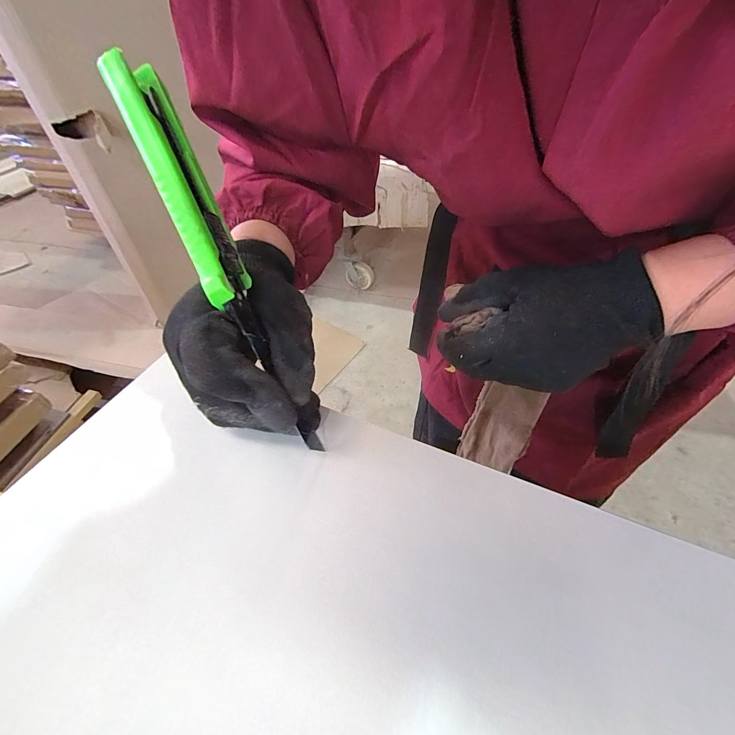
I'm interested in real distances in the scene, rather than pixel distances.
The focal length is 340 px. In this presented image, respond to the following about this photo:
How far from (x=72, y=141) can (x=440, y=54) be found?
1174 mm

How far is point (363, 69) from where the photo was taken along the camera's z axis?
17.1 centimetres

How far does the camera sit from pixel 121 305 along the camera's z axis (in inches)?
56.85

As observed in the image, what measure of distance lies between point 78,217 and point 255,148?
2035 millimetres

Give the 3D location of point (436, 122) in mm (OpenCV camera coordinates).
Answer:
(34, -123, 171)

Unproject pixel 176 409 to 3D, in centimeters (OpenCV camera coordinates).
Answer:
(-11.6, 2.5, 20.8)

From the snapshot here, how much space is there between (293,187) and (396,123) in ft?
0.304

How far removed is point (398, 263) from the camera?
1.550m

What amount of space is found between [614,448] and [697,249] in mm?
248

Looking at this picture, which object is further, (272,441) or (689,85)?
(272,441)

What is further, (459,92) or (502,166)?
(502,166)

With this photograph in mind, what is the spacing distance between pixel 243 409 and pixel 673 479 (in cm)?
128.2

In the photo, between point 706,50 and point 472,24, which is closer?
point 706,50

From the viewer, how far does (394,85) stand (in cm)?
16.6

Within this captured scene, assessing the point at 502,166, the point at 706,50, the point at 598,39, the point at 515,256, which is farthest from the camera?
the point at 515,256

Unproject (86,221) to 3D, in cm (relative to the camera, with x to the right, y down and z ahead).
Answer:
(-139.4, -72.4, 169.6)

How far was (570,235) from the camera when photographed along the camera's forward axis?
10.59 inches

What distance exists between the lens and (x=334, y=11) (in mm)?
158

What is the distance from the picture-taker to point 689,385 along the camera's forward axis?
1.098 feet

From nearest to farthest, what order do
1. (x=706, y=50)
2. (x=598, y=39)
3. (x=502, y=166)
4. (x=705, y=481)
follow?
(x=706, y=50) → (x=598, y=39) → (x=502, y=166) → (x=705, y=481)

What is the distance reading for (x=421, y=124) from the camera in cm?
17.6

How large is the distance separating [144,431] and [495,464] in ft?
1.140

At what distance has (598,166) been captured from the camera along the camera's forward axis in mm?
151
